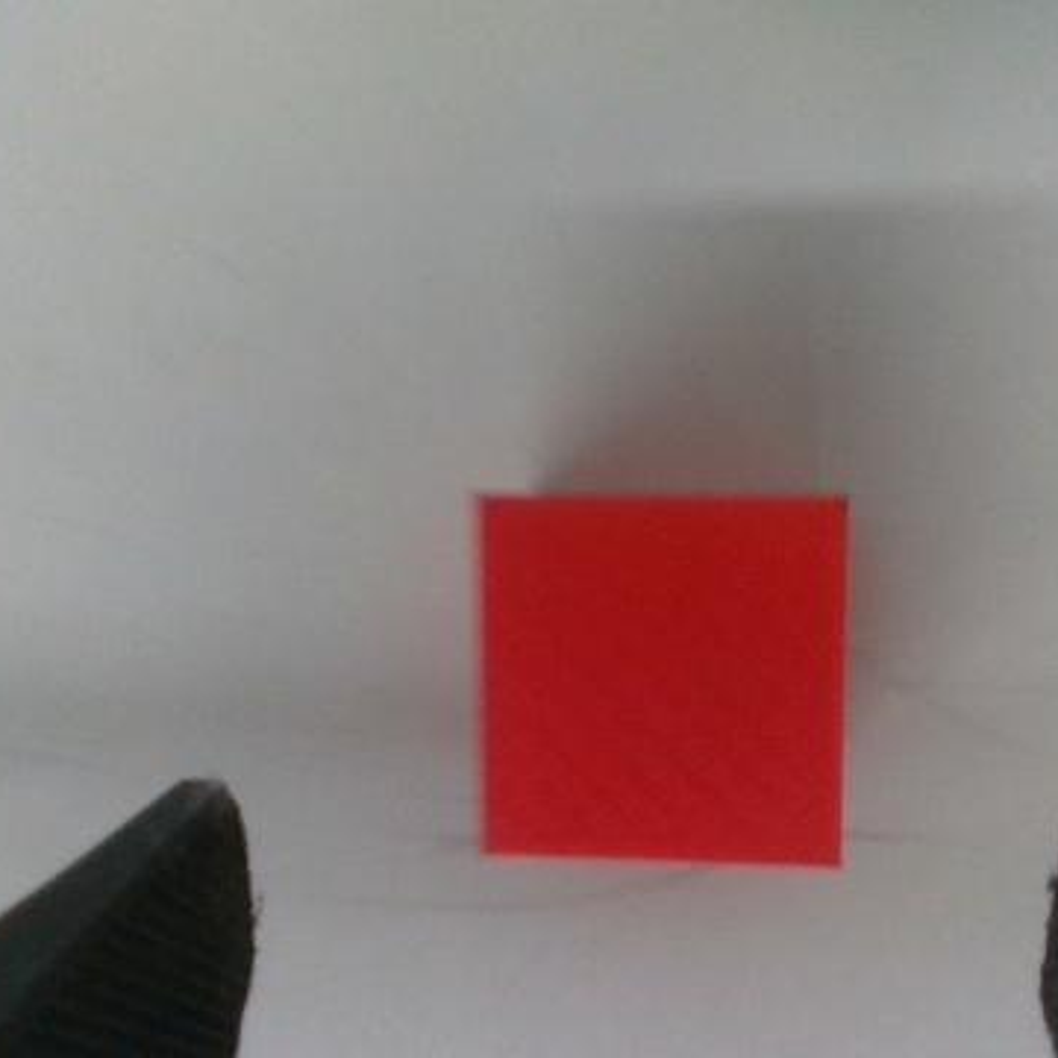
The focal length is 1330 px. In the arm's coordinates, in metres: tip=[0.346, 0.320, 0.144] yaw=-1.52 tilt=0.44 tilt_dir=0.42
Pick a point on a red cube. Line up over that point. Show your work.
Red cube: at (662, 598)
Where the gripper would land: (696, 791)
Gap right in the picture ~ -0.005 m
Gap up in the picture ~ 0.025 m
Picture right, in the arm's axes = (cos(yaw), sin(yaw)) = (cos(-1.52), sin(-1.52)) = (0.051, -0.999)
Picture up, in the arm's axes = (-sin(yaw), cos(yaw)) = (0.999, 0.051)
Move = gap right * picture right + gap up * picture up = -0.005 * (0.051, -0.999) + 0.025 * (0.999, 0.051) = (0.025, 0.006) m
Goal = tip + move = (0.346, 0.320) + (0.025, 0.006) = (0.371, 0.326) m
Length of the move = sqrt(0.025**2 + 0.006**2) = 0.026 m
Lined up before moving (within 0.02 m)? 0.026 >= 0.02, so no
